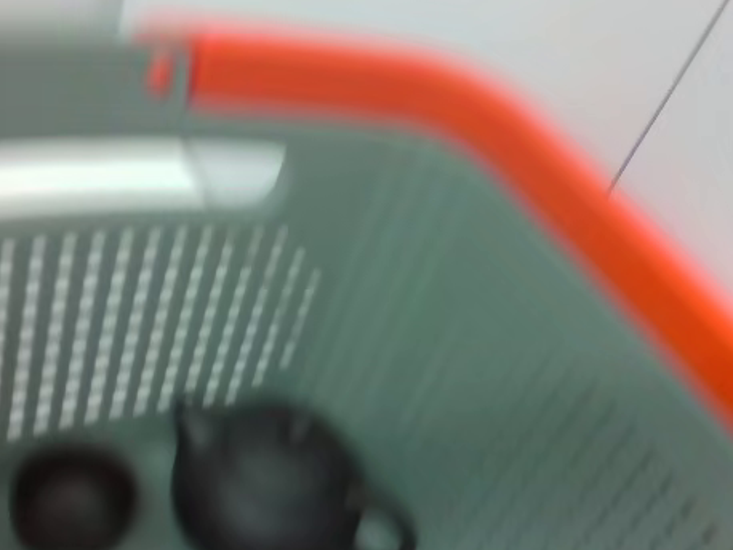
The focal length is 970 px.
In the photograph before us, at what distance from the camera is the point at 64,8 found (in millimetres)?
659

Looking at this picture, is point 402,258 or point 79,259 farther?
point 402,258

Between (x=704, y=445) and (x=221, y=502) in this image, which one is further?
(x=221, y=502)

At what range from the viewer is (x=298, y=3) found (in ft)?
1.66

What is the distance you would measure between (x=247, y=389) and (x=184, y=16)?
0.915ft

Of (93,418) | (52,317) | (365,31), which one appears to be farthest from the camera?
(365,31)

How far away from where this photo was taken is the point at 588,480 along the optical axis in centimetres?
34.5

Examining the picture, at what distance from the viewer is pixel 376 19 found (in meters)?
0.46

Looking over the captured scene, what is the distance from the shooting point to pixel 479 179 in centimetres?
36.4

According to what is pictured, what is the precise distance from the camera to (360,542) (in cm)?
41.5

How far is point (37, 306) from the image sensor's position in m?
0.34

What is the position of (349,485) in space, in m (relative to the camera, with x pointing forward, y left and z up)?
(0.404, 0.007, -0.089)

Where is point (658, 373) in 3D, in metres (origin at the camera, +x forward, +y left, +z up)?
(0.317, -0.096, -0.032)

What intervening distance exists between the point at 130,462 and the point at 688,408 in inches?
9.03

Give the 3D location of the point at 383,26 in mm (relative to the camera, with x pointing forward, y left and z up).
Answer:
(453, -8, 114)

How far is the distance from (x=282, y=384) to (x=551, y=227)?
0.510 feet

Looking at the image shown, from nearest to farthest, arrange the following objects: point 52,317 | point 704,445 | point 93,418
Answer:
point 704,445 < point 52,317 < point 93,418

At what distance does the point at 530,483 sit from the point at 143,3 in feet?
1.43

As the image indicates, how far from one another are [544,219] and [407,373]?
0.10 m

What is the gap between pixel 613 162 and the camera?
354 mm

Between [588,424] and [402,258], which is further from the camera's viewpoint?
[402,258]

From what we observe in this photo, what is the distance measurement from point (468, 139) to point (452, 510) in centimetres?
15.6

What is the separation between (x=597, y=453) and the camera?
1.116 feet
